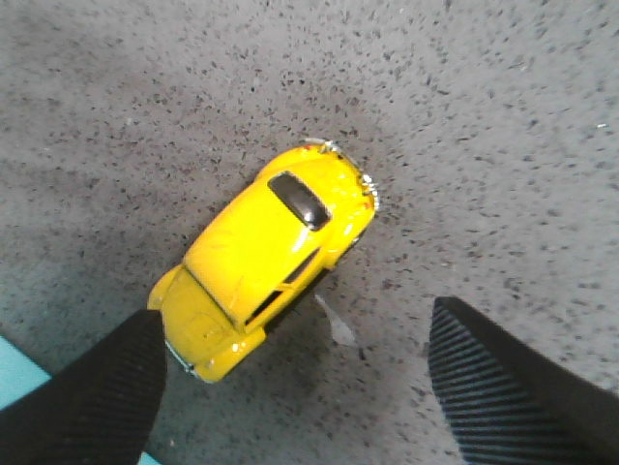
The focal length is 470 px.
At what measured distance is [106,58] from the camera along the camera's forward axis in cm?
23.6

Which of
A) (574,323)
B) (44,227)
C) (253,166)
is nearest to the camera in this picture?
(574,323)

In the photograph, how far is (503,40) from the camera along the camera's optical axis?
18.4cm

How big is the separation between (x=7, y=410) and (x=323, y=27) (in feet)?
0.589

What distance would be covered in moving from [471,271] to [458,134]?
0.054 m

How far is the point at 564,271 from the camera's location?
0.572 ft

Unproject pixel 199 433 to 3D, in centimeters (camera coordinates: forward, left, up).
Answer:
(21.3, 4.9, -9.9)

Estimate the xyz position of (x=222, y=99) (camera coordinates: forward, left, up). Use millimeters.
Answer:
(217, 40, 51)

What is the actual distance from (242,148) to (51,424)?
6.18 inches

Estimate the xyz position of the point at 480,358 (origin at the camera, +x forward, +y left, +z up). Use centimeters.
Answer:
(8.7, -3.1, -2.7)

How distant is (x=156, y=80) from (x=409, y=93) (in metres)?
0.120

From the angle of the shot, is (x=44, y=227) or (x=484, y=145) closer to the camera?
(x=484, y=145)

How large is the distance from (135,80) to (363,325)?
157 millimetres

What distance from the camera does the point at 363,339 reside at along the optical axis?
0.636 feet

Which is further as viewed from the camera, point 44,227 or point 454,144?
point 44,227

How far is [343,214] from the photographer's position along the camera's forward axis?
177 millimetres

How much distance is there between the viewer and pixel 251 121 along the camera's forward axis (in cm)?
21.2

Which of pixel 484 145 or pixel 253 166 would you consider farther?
pixel 253 166

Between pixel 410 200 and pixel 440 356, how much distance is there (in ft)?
0.315

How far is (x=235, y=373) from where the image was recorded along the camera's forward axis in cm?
21.0

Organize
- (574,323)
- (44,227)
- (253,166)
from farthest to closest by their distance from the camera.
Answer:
1. (44,227)
2. (253,166)
3. (574,323)

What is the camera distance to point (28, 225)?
0.244 meters

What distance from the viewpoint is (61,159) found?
0.241 meters
